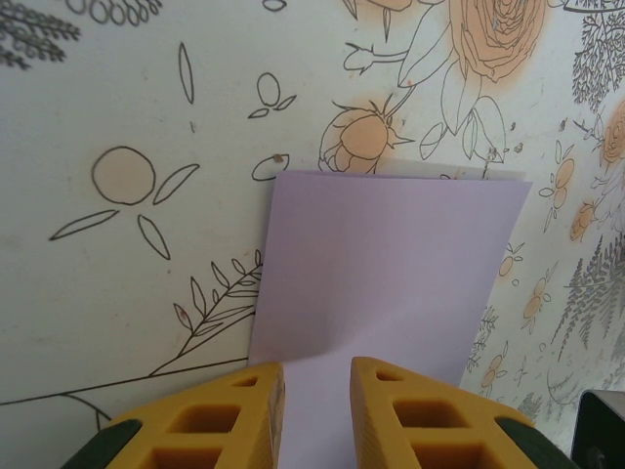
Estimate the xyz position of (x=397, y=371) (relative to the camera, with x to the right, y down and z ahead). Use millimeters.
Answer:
(19, 29, 82)

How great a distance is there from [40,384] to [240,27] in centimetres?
6.7

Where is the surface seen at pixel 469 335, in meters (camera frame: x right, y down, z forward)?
(0.060, 0.037, 0.142)

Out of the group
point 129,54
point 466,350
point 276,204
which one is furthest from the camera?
point 466,350

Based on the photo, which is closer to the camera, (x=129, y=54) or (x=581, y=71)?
(x=129, y=54)

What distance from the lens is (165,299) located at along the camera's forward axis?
70 mm

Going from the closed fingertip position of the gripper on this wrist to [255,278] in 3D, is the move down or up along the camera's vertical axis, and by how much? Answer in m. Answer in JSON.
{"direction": "up", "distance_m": 0.026}

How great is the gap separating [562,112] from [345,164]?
0.094 metres

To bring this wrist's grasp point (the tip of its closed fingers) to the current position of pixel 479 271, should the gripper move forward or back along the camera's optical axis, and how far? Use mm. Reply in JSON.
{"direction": "forward", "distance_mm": 36}

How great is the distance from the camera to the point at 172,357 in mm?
75

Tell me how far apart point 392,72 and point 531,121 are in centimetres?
6.4

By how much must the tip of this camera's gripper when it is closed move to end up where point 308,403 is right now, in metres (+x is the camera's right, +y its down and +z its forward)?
(-0.002, 0.010, 0.008)

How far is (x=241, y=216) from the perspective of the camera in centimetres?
7.4

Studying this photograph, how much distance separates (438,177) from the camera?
0.103 metres

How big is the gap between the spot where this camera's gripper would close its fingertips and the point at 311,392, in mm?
10

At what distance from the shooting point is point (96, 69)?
53 mm

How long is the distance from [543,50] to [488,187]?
0.137 feet

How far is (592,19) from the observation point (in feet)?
0.393

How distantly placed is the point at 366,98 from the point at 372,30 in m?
0.013

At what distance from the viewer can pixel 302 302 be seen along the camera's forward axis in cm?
8.8

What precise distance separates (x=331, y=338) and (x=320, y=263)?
0.023m

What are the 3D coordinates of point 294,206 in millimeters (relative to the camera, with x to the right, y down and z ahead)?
(-3, -6, 79)

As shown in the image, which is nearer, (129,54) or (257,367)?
(129,54)

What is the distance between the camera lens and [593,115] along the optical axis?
14.2 centimetres

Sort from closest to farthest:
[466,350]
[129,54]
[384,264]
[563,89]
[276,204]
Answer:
[129,54] < [276,204] < [384,264] < [563,89] < [466,350]

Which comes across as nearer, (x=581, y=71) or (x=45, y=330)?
(x=45, y=330)

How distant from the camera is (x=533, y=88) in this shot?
0.114 meters
